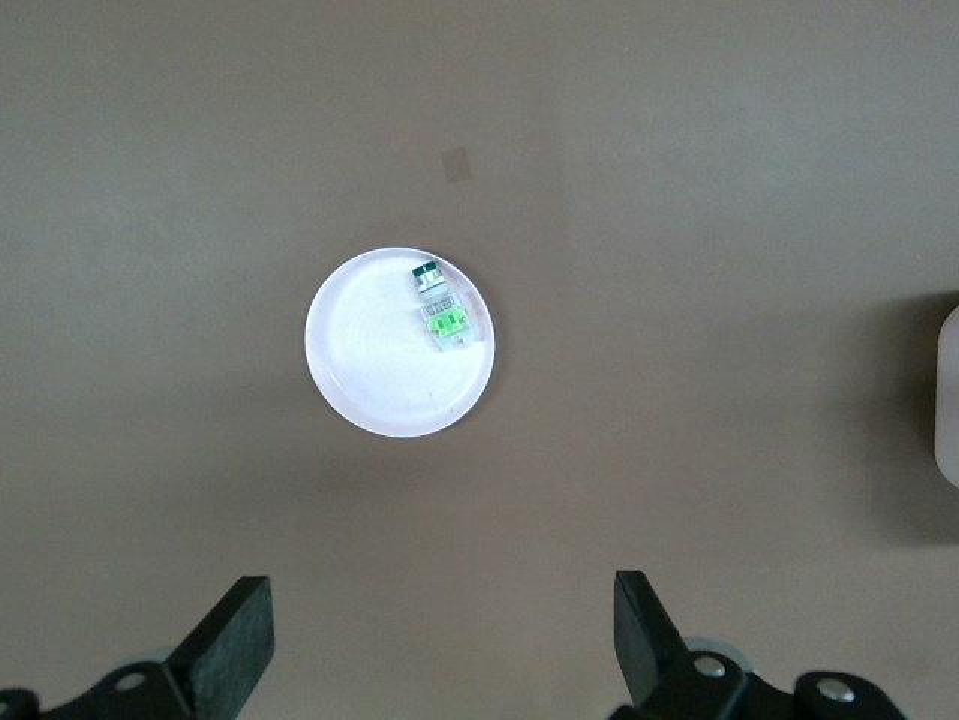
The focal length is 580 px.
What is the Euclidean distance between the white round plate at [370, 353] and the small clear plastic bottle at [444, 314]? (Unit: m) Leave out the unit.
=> 0.090
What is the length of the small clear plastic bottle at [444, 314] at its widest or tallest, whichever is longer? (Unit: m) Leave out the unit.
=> 0.084
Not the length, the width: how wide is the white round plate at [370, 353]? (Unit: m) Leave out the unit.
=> 0.186
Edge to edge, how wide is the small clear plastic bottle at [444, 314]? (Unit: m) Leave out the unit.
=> 0.036
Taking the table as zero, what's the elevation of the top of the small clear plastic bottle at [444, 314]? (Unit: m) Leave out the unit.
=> 0.027
